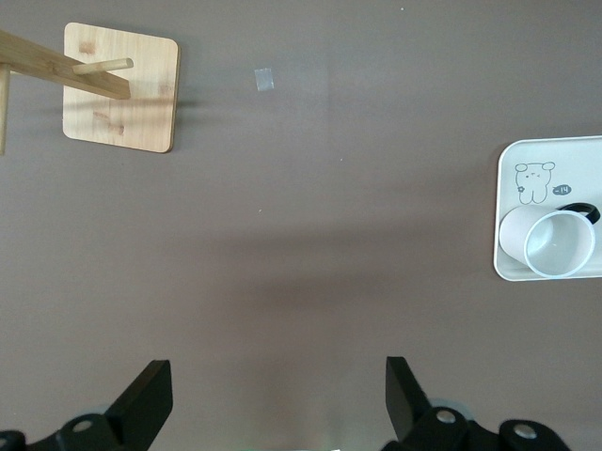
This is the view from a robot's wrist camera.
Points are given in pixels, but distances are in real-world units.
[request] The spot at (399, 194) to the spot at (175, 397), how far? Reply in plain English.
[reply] Around 0.516 meters.
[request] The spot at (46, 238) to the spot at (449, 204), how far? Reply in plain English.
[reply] Around 0.640 meters.
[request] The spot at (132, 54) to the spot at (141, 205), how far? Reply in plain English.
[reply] Around 0.218 meters.
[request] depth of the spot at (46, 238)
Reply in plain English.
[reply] 0.580 meters from the camera.
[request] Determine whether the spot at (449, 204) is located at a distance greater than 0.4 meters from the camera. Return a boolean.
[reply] true
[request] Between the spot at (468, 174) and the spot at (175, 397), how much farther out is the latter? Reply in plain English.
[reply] It's 0.085 meters deeper.
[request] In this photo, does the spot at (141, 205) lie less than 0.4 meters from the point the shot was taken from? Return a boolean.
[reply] false
